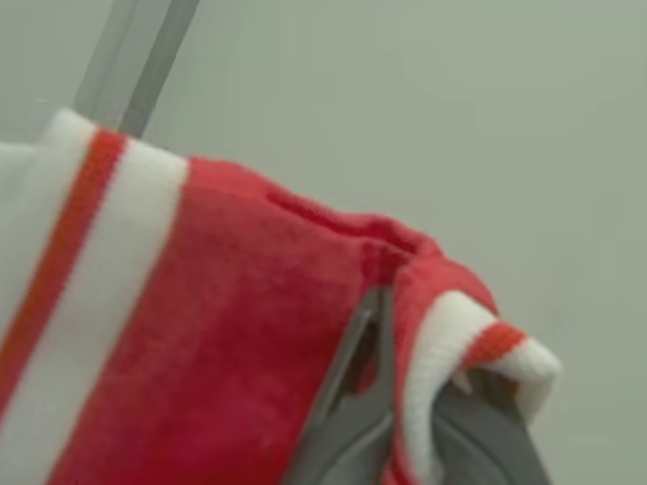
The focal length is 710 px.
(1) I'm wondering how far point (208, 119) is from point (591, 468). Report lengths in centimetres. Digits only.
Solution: 39.3
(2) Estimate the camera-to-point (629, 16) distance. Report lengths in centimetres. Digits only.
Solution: 44.5
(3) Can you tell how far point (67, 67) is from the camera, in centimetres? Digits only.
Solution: 59.8
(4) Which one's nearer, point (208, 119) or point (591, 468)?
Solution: point (591, 468)
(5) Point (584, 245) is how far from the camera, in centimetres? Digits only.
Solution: 45.4
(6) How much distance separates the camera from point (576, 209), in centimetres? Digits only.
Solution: 45.8
